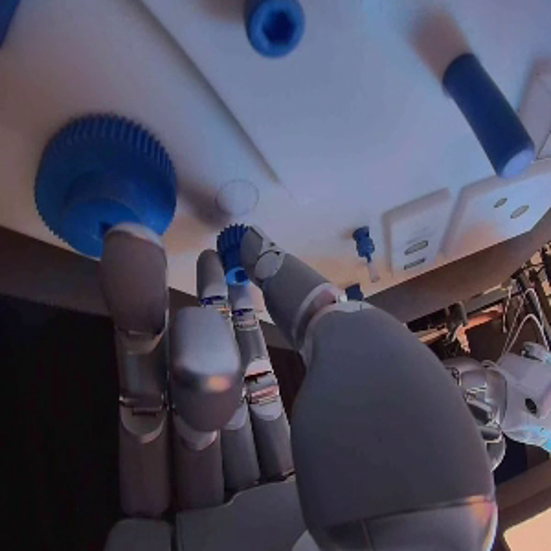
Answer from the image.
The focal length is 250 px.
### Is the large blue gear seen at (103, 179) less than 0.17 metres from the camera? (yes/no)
yes

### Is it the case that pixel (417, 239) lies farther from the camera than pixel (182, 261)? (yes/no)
yes

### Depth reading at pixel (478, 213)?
0.169 metres

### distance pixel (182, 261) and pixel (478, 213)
0.238 metres

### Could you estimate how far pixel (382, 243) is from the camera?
0.205 metres

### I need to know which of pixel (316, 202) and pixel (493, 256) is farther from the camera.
pixel (493, 256)

